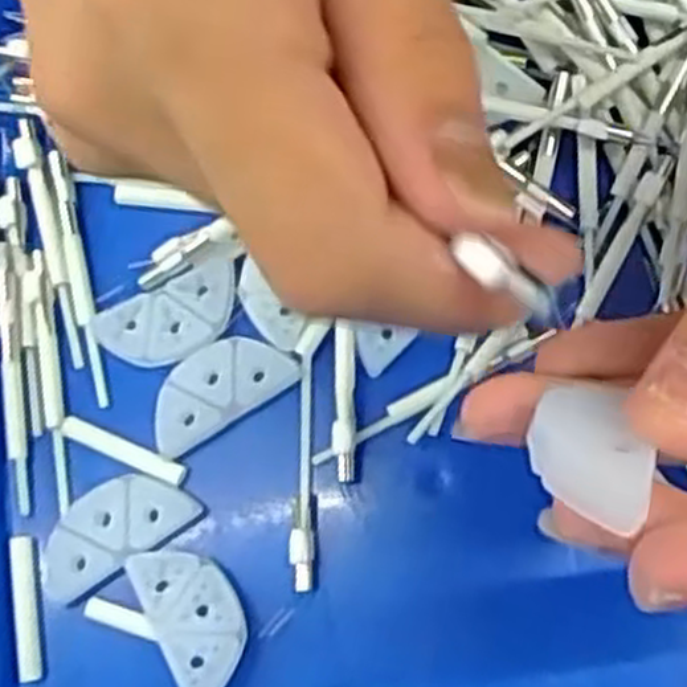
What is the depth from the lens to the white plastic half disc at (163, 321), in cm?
27.2
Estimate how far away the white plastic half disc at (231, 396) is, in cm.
26.8
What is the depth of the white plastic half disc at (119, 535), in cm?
25.8
